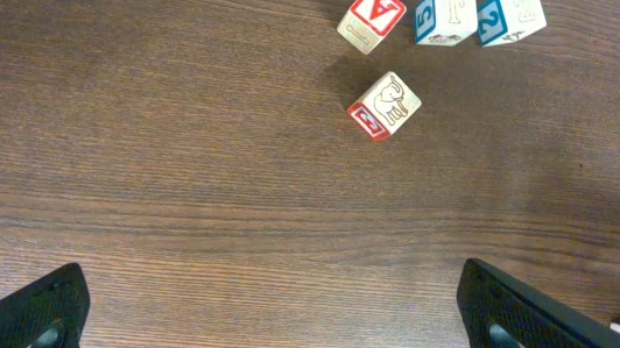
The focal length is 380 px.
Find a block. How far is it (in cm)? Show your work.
Position in the image: (377, 9)
Edges: (353, 3), (387, 31)
Size in the image = sqrt((387 - 353)**2 + (31 - 3)**2) = 44 px
Physical size ~ 2.9 cm
Distance from the camera = focal length * physical size / size in the image = 380 * 2.9 / 44 = 25.0 cm
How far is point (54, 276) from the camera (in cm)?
8.2
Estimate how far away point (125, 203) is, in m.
0.244
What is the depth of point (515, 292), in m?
0.077
